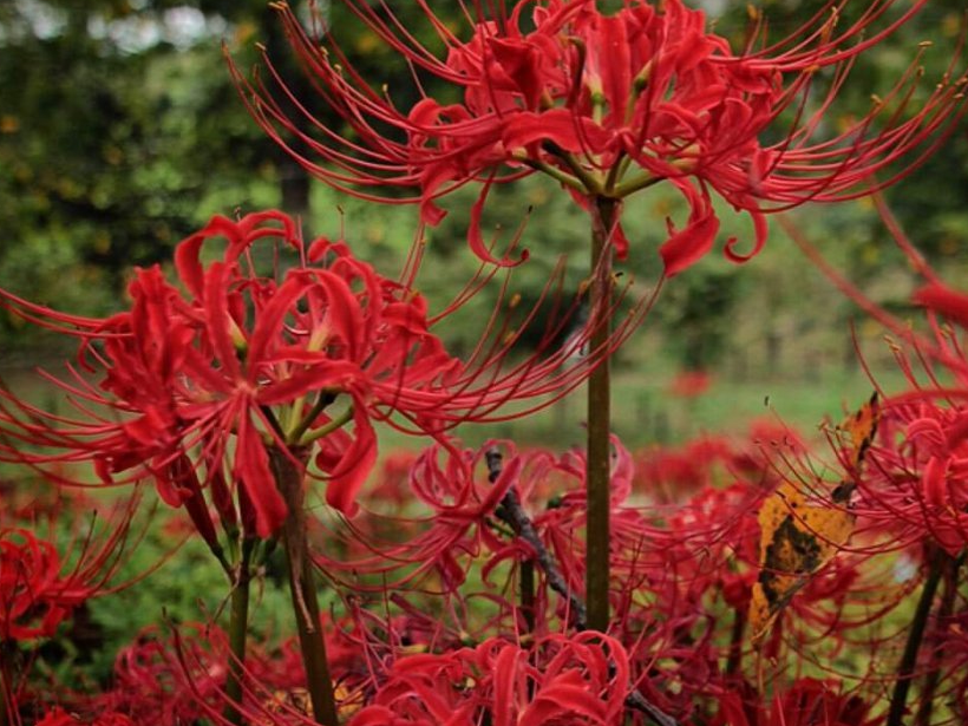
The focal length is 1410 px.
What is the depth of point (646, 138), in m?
0.360
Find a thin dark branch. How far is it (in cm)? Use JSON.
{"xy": [635, 694], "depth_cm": 34.9}
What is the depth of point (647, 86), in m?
0.367
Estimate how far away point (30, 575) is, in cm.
45.6
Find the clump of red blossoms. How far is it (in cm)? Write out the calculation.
Position in the image: (613, 102)
Edge pixels: (255, 96), (956, 109)
Size in pixels = √((956 − 255)² + (109 − 96)²) = 701 px
Physical size ≈ 18.9 cm
Distance = focal length × physical size / size in pixels = 1410 × 18.9 / 701 = 38.0 cm
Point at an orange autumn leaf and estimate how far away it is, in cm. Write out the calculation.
Position in the image: (805, 527)
Edge pixels: (749, 638), (878, 397)
Size in pixels = √((878 − 749)² + (638 − 397)²) = 273 px
Physical size ≈ 8.6 cm
Distance = focal length × physical size / size in pixels = 1410 × 8.6 / 273 = 44.4 cm
